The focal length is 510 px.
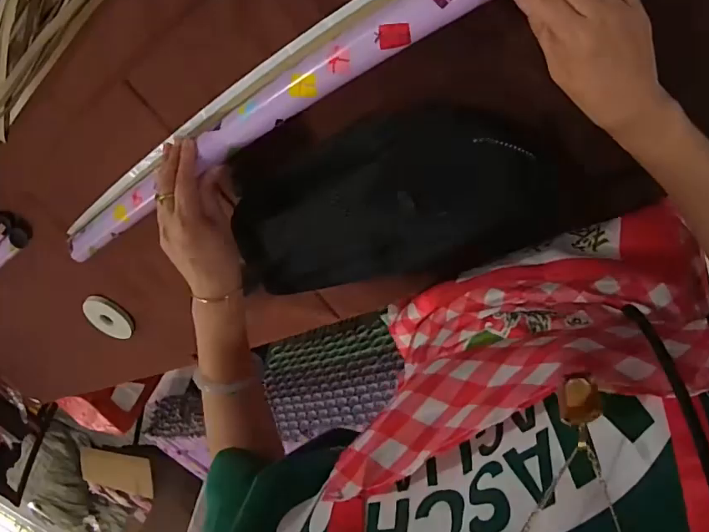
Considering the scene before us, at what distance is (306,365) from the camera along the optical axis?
1.224 m

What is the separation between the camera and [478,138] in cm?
36.3

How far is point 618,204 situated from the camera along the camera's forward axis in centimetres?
40.7

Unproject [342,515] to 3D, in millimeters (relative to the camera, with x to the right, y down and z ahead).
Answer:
(-8, 136, 254)

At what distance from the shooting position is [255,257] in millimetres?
458

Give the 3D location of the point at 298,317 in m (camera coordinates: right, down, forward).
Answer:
(-0.065, 0.061, 0.595)

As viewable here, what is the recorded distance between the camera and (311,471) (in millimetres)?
326

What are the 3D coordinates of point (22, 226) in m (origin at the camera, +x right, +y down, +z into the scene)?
(-0.463, -0.038, 0.603)

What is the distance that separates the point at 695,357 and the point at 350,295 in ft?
1.237

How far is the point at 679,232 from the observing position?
39.9cm

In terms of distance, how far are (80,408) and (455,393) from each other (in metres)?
2.075

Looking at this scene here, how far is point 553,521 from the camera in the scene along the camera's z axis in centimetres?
19.1

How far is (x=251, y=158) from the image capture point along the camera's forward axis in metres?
0.434

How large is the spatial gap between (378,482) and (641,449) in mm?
137

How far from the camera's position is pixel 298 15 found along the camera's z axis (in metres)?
0.348
